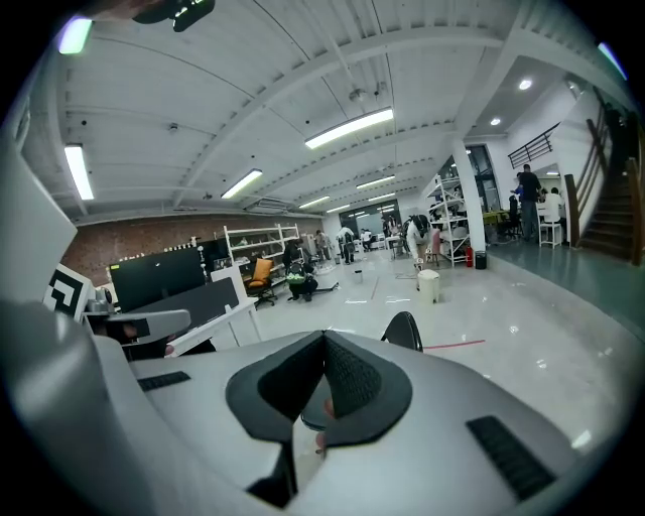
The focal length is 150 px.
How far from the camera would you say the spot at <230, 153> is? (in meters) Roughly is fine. 1.97 m.
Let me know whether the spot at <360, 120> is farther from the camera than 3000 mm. No.
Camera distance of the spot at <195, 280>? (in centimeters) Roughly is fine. 86 cm.
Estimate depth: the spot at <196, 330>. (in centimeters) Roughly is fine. 75 cm.
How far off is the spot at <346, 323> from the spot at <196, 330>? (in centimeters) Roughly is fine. 165 cm.
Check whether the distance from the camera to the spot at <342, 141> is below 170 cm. No.
